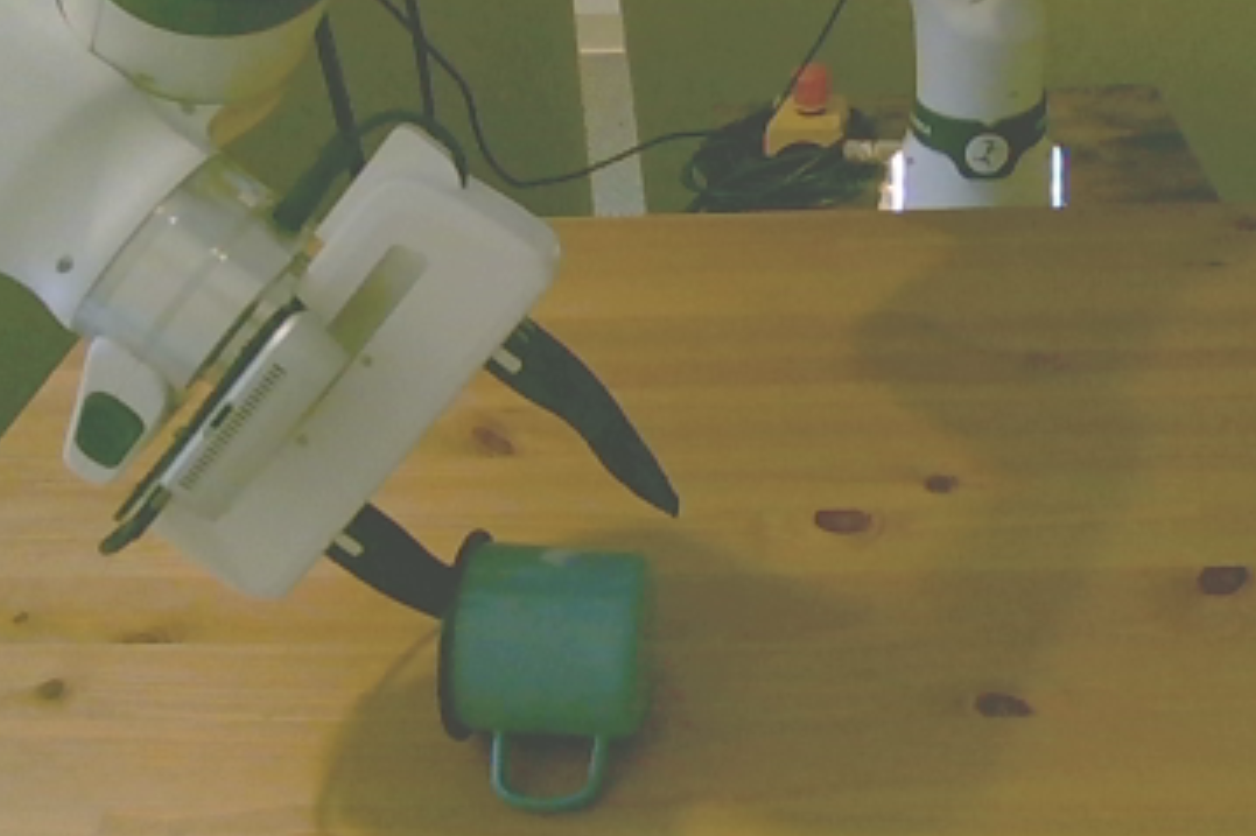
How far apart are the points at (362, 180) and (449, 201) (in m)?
0.03
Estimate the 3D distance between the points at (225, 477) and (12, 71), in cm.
17.0
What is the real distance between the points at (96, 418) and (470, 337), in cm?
14.3
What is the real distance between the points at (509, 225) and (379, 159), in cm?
5.3
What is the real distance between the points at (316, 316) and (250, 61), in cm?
9.9
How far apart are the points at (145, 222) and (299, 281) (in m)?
0.06
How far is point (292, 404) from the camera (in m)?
0.53
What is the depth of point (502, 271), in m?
0.50
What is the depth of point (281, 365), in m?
0.52
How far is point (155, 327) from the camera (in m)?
0.48
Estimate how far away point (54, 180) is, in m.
0.47
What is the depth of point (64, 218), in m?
0.47
